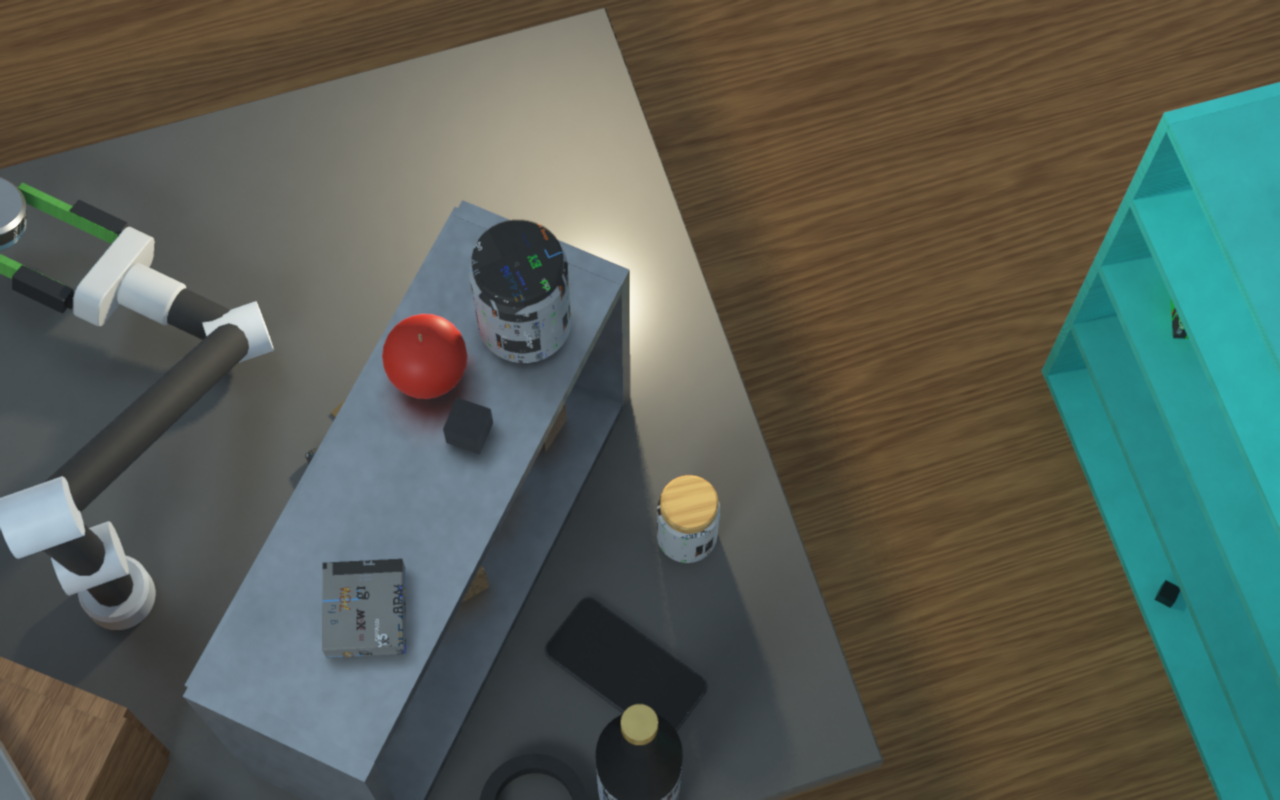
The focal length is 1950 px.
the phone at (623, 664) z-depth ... 1.9 m
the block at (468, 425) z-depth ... 1.7 m
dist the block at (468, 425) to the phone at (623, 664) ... 0.4 m
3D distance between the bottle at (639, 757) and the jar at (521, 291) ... 0.4 m
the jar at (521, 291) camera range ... 1.6 m
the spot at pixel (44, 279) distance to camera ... 2.0 m
